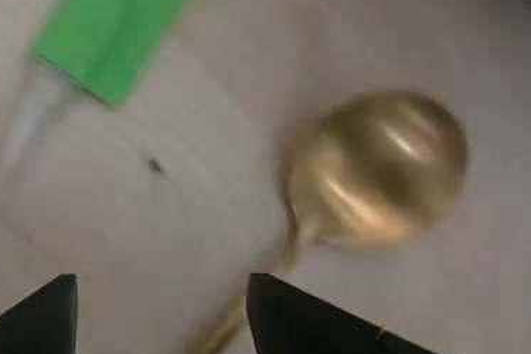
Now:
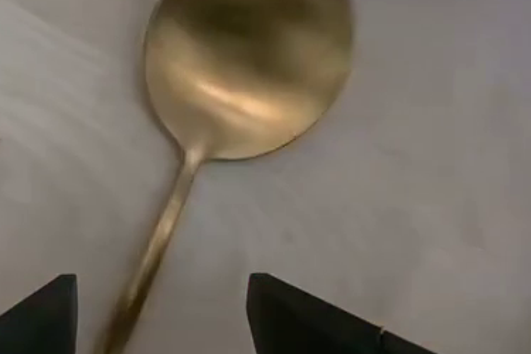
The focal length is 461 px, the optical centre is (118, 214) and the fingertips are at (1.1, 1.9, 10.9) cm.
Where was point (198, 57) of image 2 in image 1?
[341, 164]
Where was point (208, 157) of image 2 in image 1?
[316, 238]
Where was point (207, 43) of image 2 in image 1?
[351, 156]
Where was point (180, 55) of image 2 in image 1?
[326, 158]
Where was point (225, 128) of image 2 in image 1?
[339, 220]
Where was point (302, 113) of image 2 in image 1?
[399, 230]
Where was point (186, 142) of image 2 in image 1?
[302, 220]
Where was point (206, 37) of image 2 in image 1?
[348, 149]
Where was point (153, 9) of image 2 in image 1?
[316, 117]
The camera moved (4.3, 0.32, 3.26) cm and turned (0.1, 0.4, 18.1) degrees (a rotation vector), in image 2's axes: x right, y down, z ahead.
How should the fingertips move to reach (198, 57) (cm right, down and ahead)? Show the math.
Same point in image 1: (341, 164)
Lens distortion: small
With the camera's turn undone = (341, 164) rotated by (-0.1, -0.4, -18.1) degrees = (311, 99)
Parallax in x = 311 - 198 = 113 px
Pixels from centre = 311 - 118 = 193 px
Depth = (focal length × move right - pixels from centre × move ahead) / parallax = (461 × 4.3 - 193 × 3.26) / 113 = (1982.3 - 629.18) / 113 = 1353.12 / 113 = 12.0 cm
Right of the camera = (x - centre x) × depth / focal length = (198 - 118) × 12.0 / 461 = 2.1 cm
Down from the camera = (y - centre y) × depth / focal length = (57 - 214) × 12.0 / 461 = -4.1 cm
From the fingertips = (right, down, depth) - fingertips = (2.1, -4.1, 12.0) - (1.1, 1.9, 10.9) = (1.0, -6.0, 1.1) cm
Between the fingers? no
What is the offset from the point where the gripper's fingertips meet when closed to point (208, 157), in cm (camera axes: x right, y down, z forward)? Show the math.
Same point in image 1: (316, 238)
Lens distortion: small
With the camera's turn undone = (316, 238) rotated by (-0.1, -0.4, -18.1) degrees = (310, 177)
Parallax in x = 310 - 208 = 102 px
Pixels from centre = 310 - 118 = 192 px
Depth = (focal length × move right - pixels from centre × move ahead) / parallax = (461 × 4.3 - 192 × 3.26) / 102 = (1982.3 - 625.92) / 102 = 1356.38 / 102 = 13.3 cm
Right of the camera = (x - centre x) × depth / focal length = (208 - 118) × 13.3 / 461 = 2.6 cm
Down from the camera = (y - centre y) × depth / focal length = (157 - 214) × 13.3 / 461 = -1.6 cm
From the fingertips = (right, down, depth) - fingertips = (2.6, -1.6, 13.3) - (1.1, 1.9, 10.9) = (1.5, -3.5, 2.4) cm
Between the fingers? no
